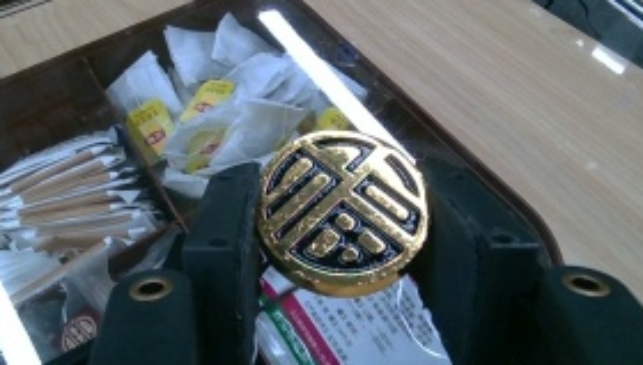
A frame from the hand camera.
i need the depth for the point at (237, 141)
Reply in plain English. Answer: The picture puts the point at (237, 141) at a depth of 10.1 inches.
Based on this photo, what's the distance between the point at (299, 58) and the point at (575, 90)? Reply in plain English. Answer: The point at (575, 90) lies at a distance from the point at (299, 58) of about 7.7 inches.
Quick one: depth of the point at (476, 354)? Reply in plain English. Answer: The point at (476, 354) has a depth from the camera of 3.0 inches.
camera to the point at (299, 58) distance pls
Reply in plain English. Answer: Seen from the camera, the point at (299, 58) lies at a depth of 11.3 inches.
Any idea how far the point at (442, 3) is from the point at (476, 354)? Reply in plain English. Answer: The real-world distance between the point at (442, 3) and the point at (476, 354) is approximately 14.6 inches.
Could you estimate how far the point at (304, 106) is from the camera? Reply in plain English. Answer: The point at (304, 106) sits 10.6 inches from the camera.
